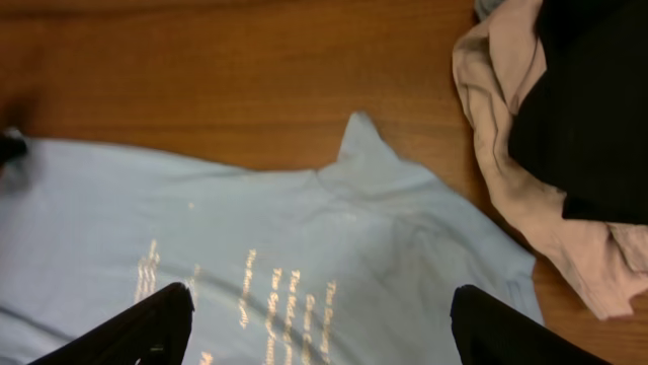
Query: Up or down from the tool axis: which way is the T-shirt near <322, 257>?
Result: Down.
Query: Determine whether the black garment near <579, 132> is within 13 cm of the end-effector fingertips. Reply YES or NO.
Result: NO.
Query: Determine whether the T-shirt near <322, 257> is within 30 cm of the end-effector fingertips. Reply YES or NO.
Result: YES.
